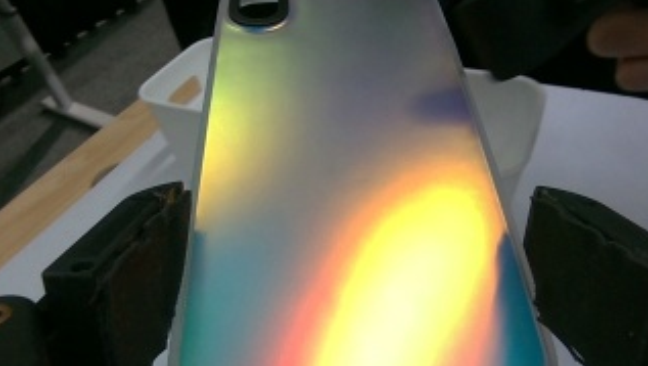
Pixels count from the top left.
> Quick one: the surface at x=125, y=268 nearer the lens than the case near x=352, y=205?
Options: No | Yes
Yes
> Quick one: the surface at x=268, y=50 nearer the lens than the surface at x=207, y=31?
Options: Yes | No
Yes
> Quick one: the surface at x=66, y=37 nearer the lens than the surface at x=512, y=86?
Options: Yes | No
No
> Kindly provide the distance between the surface at x=66, y=37 and the case near x=352, y=205.
Options: 147.8 in | 96.9 in
96.9 in
> From this vantage point, how far off is the surface at x=74, y=56?
Options: 52.4 in | 126.3 in | 81.4 in | 33.8 in
81.4 in
> Let me know the depth of the surface at x=107, y=86.
Options: 19.8 in | 37.9 in | 138.8 in | 72.5 in
72.5 in
